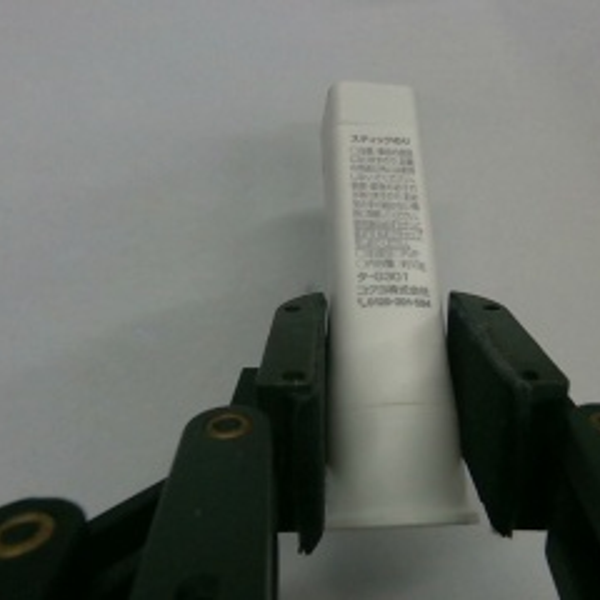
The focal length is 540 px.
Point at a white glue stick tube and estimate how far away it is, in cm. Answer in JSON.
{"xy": [396, 471], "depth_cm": 7.6}
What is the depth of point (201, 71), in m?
0.16
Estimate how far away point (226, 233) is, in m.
0.14
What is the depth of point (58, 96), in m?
0.15
